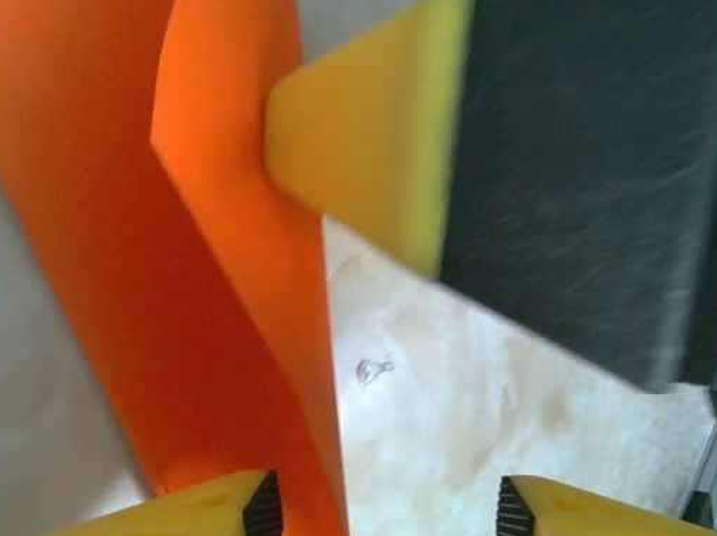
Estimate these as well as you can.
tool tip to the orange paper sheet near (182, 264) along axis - 2.9 cm
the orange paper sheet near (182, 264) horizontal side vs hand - left
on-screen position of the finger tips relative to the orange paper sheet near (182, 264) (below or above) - below
